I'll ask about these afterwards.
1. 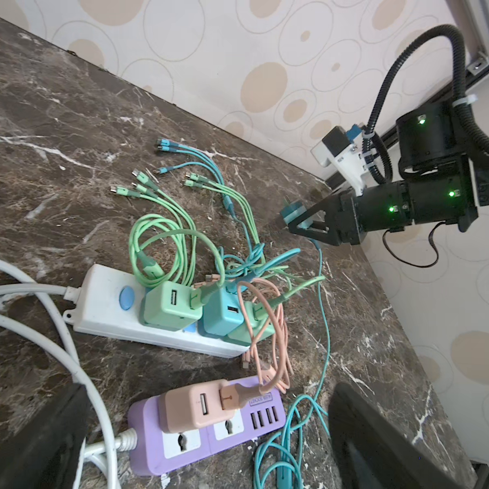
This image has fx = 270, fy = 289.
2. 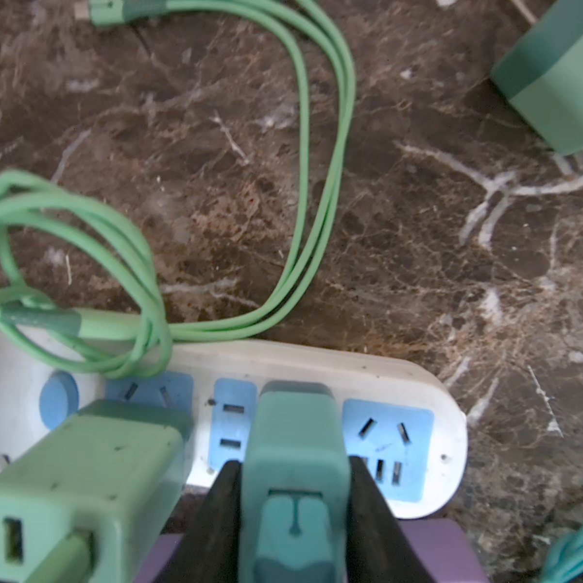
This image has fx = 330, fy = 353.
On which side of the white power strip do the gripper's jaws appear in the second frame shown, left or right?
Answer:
left
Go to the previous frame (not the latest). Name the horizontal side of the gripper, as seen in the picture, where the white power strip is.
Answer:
left
